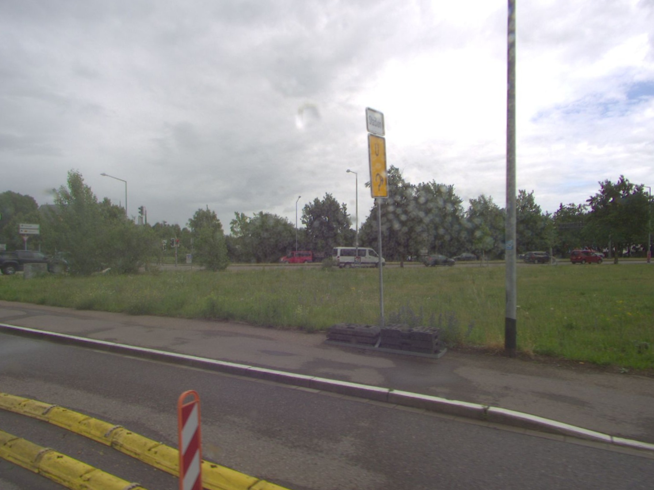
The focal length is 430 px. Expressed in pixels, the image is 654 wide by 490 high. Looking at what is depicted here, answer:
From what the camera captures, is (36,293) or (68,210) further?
(68,210)

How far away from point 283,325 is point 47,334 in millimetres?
4505

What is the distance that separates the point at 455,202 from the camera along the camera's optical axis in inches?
2902

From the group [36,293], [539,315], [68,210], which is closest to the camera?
[539,315]

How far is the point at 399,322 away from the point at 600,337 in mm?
3180

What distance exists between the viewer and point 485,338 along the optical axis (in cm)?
702

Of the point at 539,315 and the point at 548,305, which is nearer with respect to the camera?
the point at 539,315

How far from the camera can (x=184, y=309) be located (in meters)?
10.2

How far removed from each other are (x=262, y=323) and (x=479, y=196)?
7716 cm

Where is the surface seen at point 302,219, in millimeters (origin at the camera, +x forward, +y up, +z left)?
(70376, 3966, 4121)

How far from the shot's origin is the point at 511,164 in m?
6.14

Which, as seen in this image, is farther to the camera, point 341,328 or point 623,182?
point 623,182

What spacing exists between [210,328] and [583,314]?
8.23m

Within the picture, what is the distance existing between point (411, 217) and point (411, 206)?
3.75ft

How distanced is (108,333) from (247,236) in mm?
61814

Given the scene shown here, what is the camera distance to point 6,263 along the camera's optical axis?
1268 inches

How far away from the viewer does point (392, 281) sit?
23.8 meters

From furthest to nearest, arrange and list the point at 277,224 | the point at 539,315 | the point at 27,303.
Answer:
the point at 277,224 > the point at 27,303 > the point at 539,315

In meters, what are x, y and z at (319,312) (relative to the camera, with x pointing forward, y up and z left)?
(9.22, -1.39, 0.16)

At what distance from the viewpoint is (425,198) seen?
45.0 metres

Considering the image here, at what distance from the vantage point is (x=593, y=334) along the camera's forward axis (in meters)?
7.14

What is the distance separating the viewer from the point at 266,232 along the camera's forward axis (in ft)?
220

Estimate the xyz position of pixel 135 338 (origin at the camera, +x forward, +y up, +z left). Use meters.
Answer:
(7.56, -1.59, 3.38)
